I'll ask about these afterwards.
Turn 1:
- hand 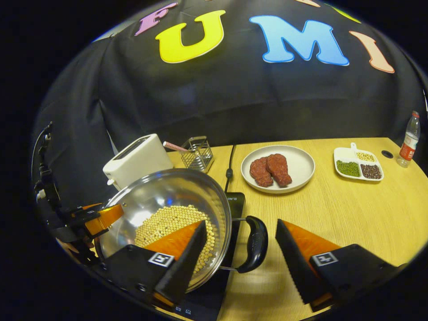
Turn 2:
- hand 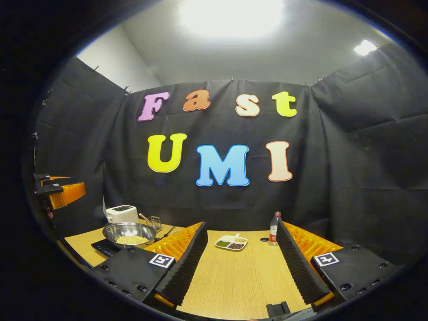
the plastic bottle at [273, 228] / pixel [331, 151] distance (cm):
65.6
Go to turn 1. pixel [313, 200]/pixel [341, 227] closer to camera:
pixel [341, 227]
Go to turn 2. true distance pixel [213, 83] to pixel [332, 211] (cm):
145.7
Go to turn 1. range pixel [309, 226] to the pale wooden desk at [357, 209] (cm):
12.5
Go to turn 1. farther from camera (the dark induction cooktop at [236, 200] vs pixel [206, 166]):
pixel [206, 166]
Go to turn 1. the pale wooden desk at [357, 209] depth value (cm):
17.3
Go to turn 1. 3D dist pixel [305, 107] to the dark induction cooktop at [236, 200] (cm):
46.7
